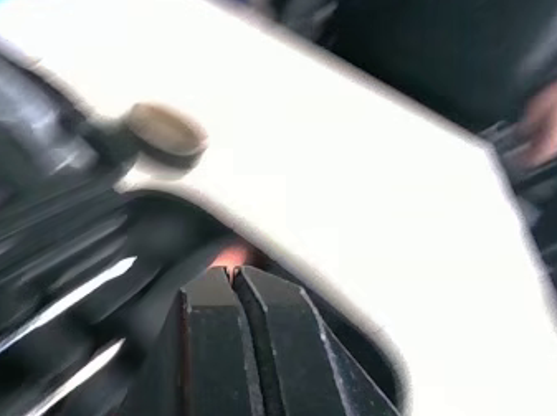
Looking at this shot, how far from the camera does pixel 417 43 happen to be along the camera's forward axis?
979 millimetres

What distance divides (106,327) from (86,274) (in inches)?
0.85

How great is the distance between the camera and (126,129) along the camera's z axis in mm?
351

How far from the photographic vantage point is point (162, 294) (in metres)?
0.226

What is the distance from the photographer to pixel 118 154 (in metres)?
0.277

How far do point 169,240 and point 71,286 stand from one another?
2.51 inches

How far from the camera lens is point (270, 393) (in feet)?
0.211

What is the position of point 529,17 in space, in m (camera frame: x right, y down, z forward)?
(0.337, -0.259, 0.963)

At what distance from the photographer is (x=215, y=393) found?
0.062 meters

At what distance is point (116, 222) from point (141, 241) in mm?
13

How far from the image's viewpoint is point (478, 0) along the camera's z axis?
0.957m

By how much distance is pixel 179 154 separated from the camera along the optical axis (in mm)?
351

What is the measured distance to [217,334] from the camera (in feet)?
0.233

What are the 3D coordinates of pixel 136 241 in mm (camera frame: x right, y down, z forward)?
(-54, 13, 244)

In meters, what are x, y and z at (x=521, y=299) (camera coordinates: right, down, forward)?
(0.168, 0.065, 0.480)

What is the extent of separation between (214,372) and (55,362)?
0.128m
